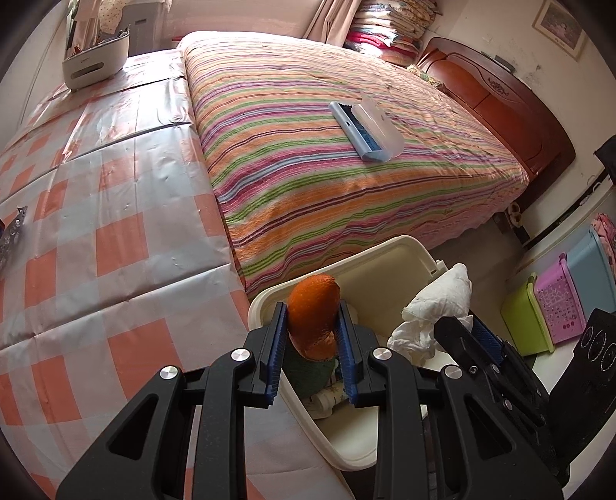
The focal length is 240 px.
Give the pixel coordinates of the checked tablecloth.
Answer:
[96,231]

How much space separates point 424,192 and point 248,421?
0.424 meters

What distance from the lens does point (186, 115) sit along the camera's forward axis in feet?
0.938

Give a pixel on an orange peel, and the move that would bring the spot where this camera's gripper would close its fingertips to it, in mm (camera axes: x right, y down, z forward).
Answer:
(314, 323), offset (3, -2, -24)

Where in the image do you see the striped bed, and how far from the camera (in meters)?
[327, 173], 0.281 meters

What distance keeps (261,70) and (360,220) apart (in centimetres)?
47.4

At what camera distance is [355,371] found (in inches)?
2.84

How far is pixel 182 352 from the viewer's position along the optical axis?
14.3 cm

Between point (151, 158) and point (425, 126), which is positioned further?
point (425, 126)

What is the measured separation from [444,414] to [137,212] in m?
0.266

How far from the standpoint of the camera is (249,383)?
0.223ft

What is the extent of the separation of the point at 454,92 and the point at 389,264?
2.148m

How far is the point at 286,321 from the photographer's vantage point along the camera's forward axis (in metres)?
0.111

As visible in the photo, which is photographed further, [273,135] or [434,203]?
[434,203]

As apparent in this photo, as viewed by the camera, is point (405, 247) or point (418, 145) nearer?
point (405, 247)

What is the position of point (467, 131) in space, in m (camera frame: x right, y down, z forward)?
(0.763, -0.587, 0.842)

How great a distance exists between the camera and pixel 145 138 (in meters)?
0.240

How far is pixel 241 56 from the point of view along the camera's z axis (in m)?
0.504

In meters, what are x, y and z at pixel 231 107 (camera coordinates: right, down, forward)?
(-0.132, -0.247, 0.330)

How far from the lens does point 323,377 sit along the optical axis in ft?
0.871
